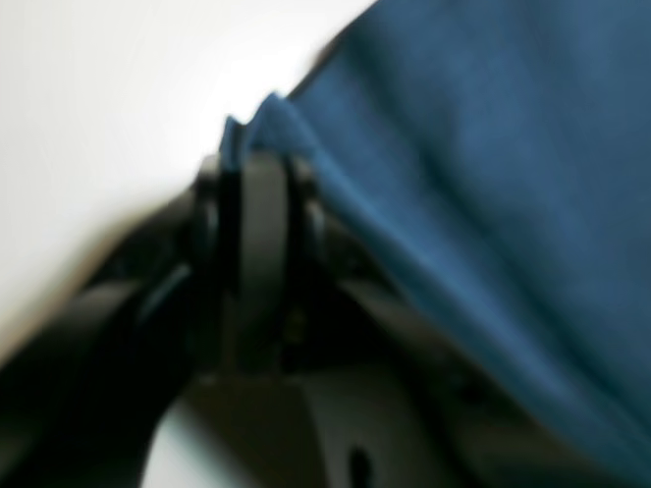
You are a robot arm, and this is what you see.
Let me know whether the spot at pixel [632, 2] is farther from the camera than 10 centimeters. yes
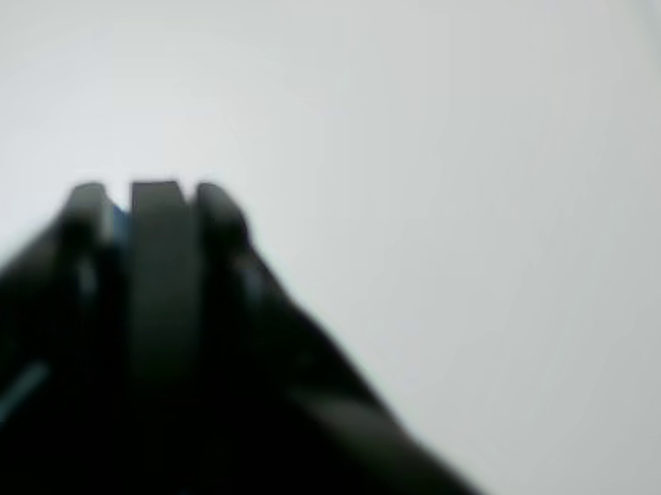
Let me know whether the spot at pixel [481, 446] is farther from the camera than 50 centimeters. no
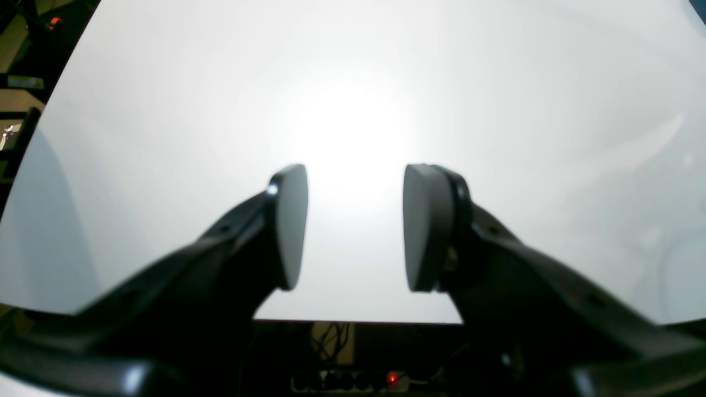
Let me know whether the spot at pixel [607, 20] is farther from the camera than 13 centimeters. yes
